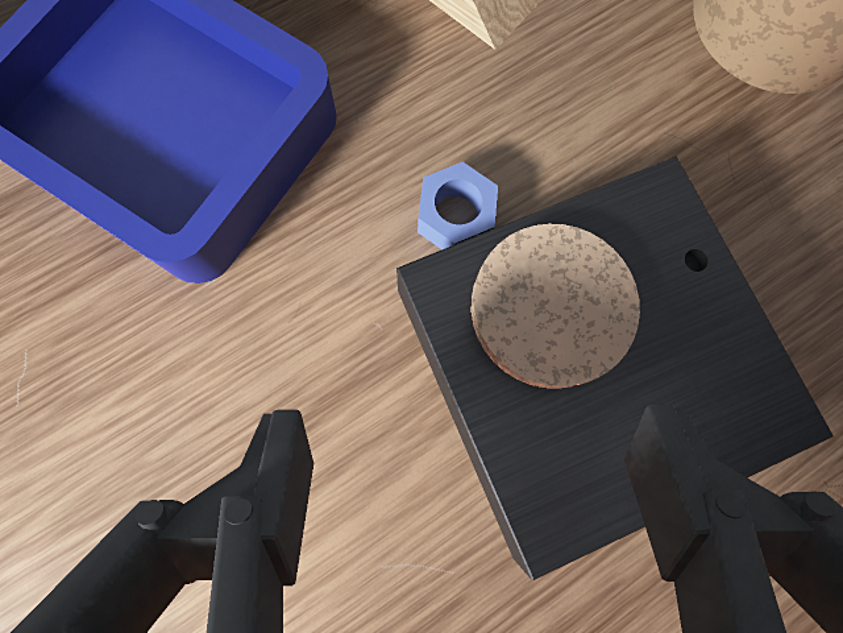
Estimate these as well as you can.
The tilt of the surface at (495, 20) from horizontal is 48 degrees.
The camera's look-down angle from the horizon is 78 degrees.
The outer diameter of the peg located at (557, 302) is 4.8cm.
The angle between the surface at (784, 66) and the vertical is 4 degrees.
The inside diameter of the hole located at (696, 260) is 0.7cm.
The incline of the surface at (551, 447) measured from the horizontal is 0 degrees.
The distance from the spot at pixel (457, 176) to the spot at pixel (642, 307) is 7.4cm.
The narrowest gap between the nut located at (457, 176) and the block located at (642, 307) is 0.4cm.
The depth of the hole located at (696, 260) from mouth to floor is 0.5cm.
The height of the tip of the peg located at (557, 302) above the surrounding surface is 0.7cm.
